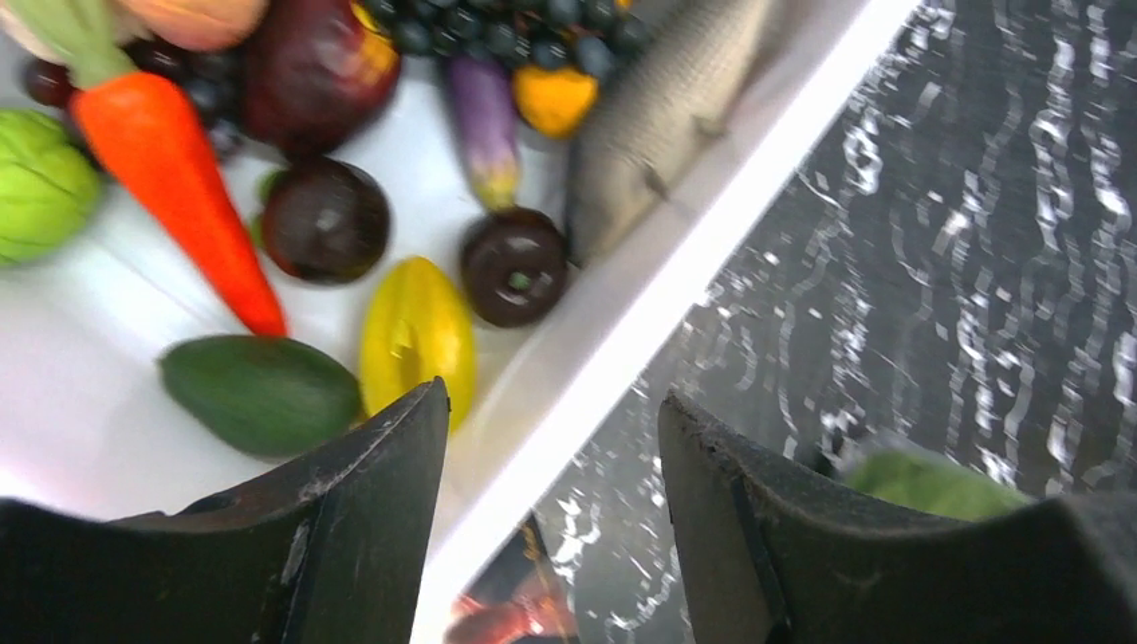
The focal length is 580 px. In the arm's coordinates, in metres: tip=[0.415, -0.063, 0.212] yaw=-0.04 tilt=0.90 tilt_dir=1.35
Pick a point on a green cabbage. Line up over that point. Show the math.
Green cabbage: pixel (48, 180)
Going straight down, the gripper lands at: (489, 362)
Gap right in the image ≈ -0.192 m
Gap up in the image ≈ 0.082 m
Image right, in the arm's axes = (cos(yaw), sin(yaw)) = (cos(-0.04), sin(-0.04)) = (0.999, -0.040)
Image up, in the arm's axes = (-sin(yaw), cos(yaw)) = (0.040, 0.999)
Move = gap right × image right + gap up × image up = -0.192 × (0.999, -0.040) + 0.082 × (0.040, 0.999) = (-0.189, 0.090) m
New position = tip + move = (0.415, -0.063) + (-0.189, 0.090) = (0.226, 0.027) m
Distance to move = √((-0.189)² + 0.090²) = 0.209 m
Lined up already (within 0.02 m)? 0.209 ≥ 0.02, so no
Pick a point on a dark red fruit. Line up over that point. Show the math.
Dark red fruit: pixel (48, 87)
Going straight down, the gripper lands at: (489, 362)
Gap right in the image ≈ -0.192 m
Gap up in the image ≈ 0.121 m
Image right, in the arm's axes = (cos(yaw), sin(yaw)) = (cos(-0.04), sin(-0.04)) = (0.999, -0.040)
Image up, in the arm's axes = (-sin(yaw), cos(yaw)) = (0.040, 0.999)
Move = gap right × image right + gap up × image up = -0.192 × (0.999, -0.040) + 0.121 × (0.040, 0.999) = (-0.187, 0.129) m
New position = tip + move = (0.415, -0.063) + (-0.187, 0.129) = (0.228, 0.066) m
Distance to move = √((-0.187)² + 0.129²) = 0.227 m
Lined up already (within 0.02 m)? 0.227 ≥ 0.02, so no
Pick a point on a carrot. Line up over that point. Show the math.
Carrot: pixel (132, 110)
Going straight down, the gripper lands at: (489, 362)
Gap right in the image ≈ -0.148 m
Gap up in the image ≈ 0.105 m
Image right, in the arm's axes = (cos(yaw), sin(yaw)) = (cos(-0.04), sin(-0.04)) = (0.999, -0.040)
Image up, in the arm's axes = (-sin(yaw), cos(yaw)) = (0.040, 0.999)
Move = gap right × image right + gap up × image up = -0.148 × (0.999, -0.040) + 0.105 × (0.040, 0.999) = (-0.144, 0.111) m
New position = tip + move = (0.415, -0.063) + (-0.144, 0.111) = (0.271, 0.048) m
Distance to move = √((-0.144)² + 0.111²) = 0.182 m
Lined up already (within 0.02 m)? 0.182 ≥ 0.02, so no
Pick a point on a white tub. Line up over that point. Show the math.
White tub: pixel (107, 456)
Going straight down, the gripper lands at: (489, 362)
Gap right in the image ≈ -0.153 m
Gap up in the image ≈ -0.031 m
Image right, in the arm's axes = (cos(yaw), sin(yaw)) = (cos(-0.04), sin(-0.04)) = (0.999, -0.040)
Image up, in the arm's axes = (-sin(yaw), cos(yaw)) = (0.040, 0.999)
Move = gap right × image right + gap up × image up = -0.153 × (0.999, -0.040) + (-0.031) × (0.040, 0.999) = (-0.154, -0.025) m
New position = tip + move = (0.415, -0.063) + (-0.154, -0.025) = (0.261, -0.088) m
Distance to move = √((-0.154)² + (-0.025)²) = 0.156 m
Lined up already (within 0.02 m)? 0.156 ≥ 0.02, so no
